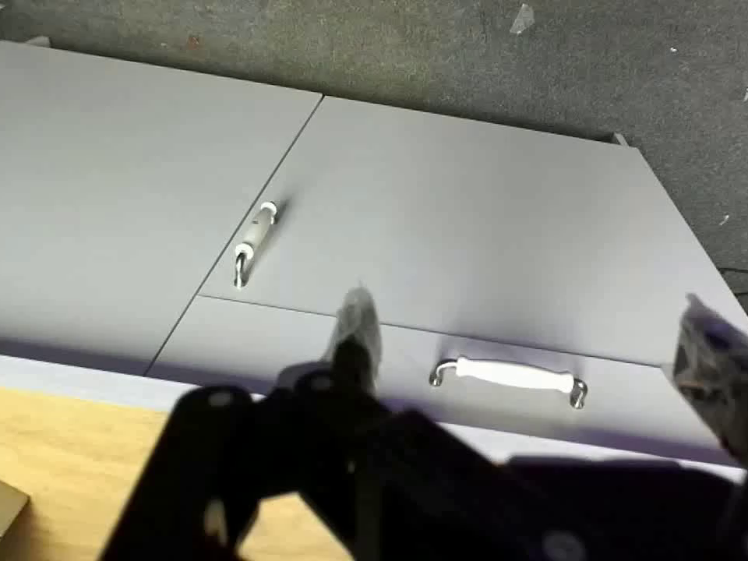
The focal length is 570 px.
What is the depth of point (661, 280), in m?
0.667
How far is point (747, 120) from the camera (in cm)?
105.7
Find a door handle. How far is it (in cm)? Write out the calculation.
Location: (513, 375)
Edges: (435, 368), (587, 392)
Size in pixels = √((587 - 435)² + (392 - 368)²) = 154 px
Physical size ≈ 12.9 cm
Depth = focal length · physical size / size in pixels = 570 · 12.9 / 154 = 47.7 cm
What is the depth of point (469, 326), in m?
0.542
